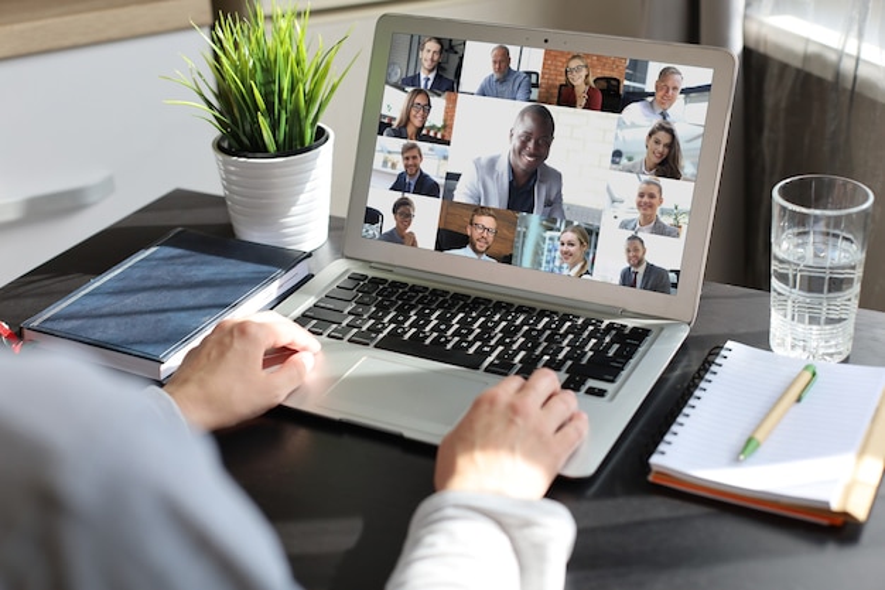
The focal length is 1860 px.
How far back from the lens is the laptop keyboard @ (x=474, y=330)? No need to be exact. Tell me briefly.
Close to 1.5 m.
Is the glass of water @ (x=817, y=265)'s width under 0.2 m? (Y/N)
Y
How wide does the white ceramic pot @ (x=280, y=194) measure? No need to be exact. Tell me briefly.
Roughly 0.1 m.
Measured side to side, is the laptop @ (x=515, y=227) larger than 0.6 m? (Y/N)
N
